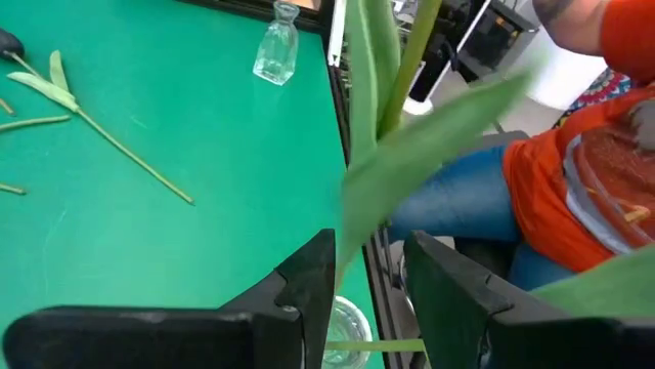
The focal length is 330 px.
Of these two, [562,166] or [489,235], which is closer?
[562,166]

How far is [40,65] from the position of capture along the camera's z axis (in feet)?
1.350

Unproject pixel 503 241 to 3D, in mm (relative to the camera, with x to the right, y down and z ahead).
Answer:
(418, 130, 799)

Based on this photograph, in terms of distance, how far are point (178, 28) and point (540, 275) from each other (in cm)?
82.5

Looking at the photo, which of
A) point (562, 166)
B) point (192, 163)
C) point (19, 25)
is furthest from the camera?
point (562, 166)

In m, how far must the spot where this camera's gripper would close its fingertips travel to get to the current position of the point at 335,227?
0.288

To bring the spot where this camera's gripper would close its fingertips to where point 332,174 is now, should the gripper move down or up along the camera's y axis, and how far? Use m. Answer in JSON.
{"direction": "up", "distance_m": 0.036}

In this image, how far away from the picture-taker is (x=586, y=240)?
615 millimetres

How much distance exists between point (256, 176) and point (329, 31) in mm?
407

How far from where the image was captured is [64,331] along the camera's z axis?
3.6 centimetres

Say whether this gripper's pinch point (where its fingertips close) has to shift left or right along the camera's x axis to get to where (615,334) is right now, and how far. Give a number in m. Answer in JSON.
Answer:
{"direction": "right", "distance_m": 0.019}

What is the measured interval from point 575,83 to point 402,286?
9.223ft

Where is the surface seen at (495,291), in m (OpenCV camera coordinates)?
(0.032, 0.020, 0.064)

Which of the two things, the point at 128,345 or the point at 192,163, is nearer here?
the point at 128,345

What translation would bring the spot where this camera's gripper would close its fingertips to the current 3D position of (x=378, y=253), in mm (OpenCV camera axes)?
(45, 57, 274)

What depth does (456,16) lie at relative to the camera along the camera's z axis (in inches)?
27.27

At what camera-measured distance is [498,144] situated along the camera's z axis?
0.941 metres

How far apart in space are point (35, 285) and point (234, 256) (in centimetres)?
15.9

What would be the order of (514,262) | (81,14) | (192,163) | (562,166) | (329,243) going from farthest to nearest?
(514,262) > (562,166) > (81,14) > (192,163) > (329,243)

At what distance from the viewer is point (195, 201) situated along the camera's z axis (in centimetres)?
36.0

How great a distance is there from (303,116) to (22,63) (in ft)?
1.143

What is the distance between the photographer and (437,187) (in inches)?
31.21

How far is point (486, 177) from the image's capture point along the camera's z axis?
0.778 metres

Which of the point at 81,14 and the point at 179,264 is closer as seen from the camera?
the point at 179,264

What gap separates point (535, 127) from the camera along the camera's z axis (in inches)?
91.70

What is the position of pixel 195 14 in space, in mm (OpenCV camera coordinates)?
(-244, -312, 595)

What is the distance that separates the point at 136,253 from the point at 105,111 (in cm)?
20.1
